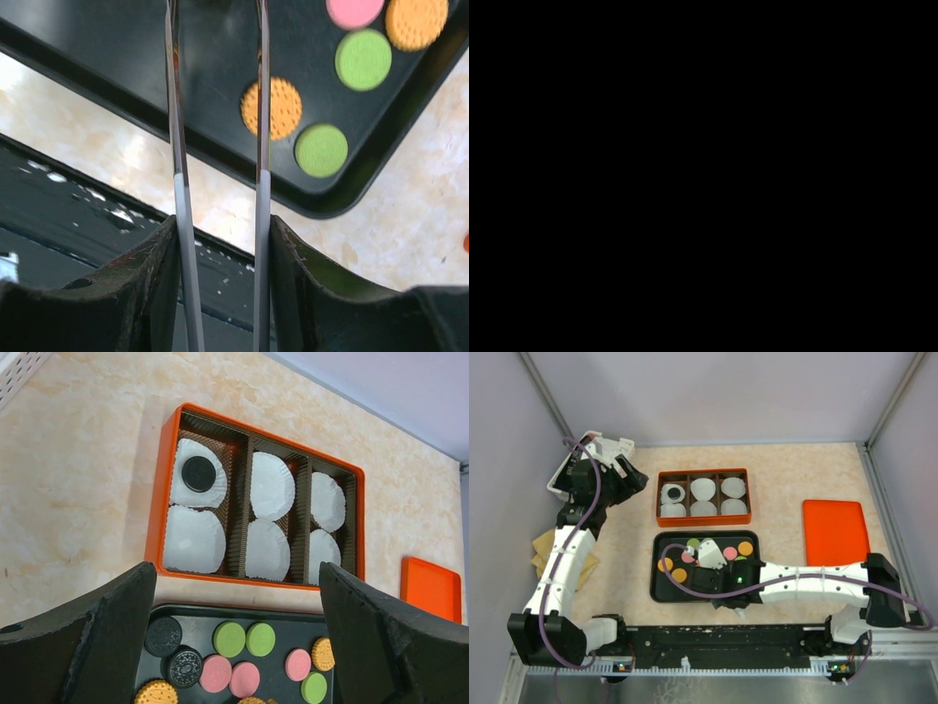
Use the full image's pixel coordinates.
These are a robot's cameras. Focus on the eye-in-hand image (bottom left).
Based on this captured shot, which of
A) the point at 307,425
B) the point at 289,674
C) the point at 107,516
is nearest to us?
the point at 107,516

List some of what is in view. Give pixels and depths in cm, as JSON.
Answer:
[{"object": "black cookie", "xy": [199, 474], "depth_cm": 41.2}]

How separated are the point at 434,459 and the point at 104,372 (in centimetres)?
73.8

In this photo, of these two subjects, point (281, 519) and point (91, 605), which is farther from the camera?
point (281, 519)

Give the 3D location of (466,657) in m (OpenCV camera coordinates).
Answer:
(0.040, 0.022, 0.054)

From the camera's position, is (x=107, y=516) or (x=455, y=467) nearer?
(x=107, y=516)

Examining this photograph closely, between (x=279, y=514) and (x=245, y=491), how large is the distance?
8.4 cm

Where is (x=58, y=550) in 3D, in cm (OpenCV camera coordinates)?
(-18.5, 2.4, 33.2)

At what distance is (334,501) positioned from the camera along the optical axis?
52.4 cm

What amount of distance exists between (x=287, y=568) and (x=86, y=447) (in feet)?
0.998

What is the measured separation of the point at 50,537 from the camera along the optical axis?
33.0 cm

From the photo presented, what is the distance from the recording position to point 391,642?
80 mm

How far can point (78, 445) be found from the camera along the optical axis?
1.166 feet

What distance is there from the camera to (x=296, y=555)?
1.489 feet

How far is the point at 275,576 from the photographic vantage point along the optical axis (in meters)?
0.453

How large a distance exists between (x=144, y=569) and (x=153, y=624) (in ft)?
0.816

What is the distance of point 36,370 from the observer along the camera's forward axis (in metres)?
0.342

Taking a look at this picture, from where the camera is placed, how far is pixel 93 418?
367 mm
